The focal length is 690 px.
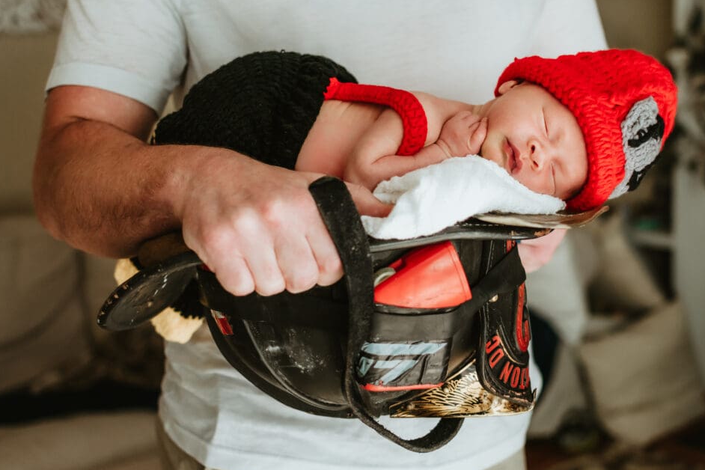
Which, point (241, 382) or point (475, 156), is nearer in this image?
point (475, 156)

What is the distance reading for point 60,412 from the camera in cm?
220

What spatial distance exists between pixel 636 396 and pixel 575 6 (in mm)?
1894

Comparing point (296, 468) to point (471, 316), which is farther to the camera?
point (296, 468)

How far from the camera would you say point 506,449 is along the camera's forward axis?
93cm

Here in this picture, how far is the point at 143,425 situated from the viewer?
2142 mm

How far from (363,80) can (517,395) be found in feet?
1.50

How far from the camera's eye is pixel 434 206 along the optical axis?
61 cm

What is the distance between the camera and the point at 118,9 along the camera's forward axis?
868mm

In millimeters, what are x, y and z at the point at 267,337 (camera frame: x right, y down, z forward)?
(-85, 103, 688)

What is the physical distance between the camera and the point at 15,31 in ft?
8.16

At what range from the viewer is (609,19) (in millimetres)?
3116

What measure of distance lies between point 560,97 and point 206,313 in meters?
0.47

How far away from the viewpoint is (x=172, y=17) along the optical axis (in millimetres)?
913

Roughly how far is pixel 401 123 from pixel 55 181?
1.35ft

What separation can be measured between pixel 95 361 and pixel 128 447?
41 cm

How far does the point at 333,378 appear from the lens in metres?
0.69

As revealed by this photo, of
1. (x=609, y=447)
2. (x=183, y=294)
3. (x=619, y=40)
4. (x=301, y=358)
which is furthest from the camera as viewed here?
(x=619, y=40)

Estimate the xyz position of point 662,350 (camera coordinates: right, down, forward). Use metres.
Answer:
(1.13, 0.42, 2.50)

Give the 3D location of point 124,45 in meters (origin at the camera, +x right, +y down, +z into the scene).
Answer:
(-0.29, -0.24, 0.87)

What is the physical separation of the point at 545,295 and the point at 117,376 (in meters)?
1.53

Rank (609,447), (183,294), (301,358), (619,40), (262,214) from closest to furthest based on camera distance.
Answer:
(262,214) → (301,358) → (183,294) → (609,447) → (619,40)
